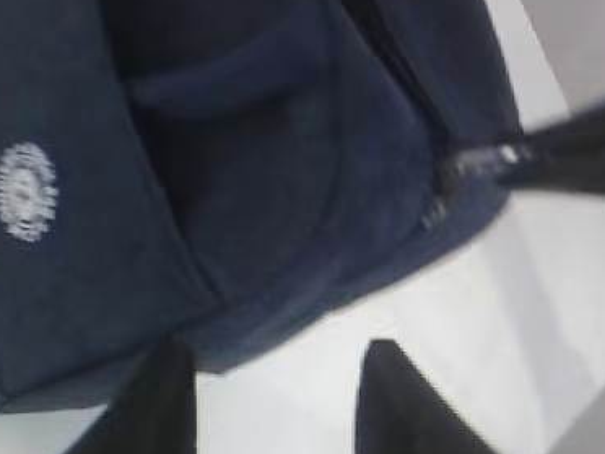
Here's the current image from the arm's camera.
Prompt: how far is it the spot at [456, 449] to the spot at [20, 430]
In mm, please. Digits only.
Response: 184

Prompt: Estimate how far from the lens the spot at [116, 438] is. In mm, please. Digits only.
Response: 89

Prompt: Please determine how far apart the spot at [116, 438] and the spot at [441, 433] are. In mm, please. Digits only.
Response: 36

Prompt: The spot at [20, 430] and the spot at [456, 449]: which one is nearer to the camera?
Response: spot at [456, 449]

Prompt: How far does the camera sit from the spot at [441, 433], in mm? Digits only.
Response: 91

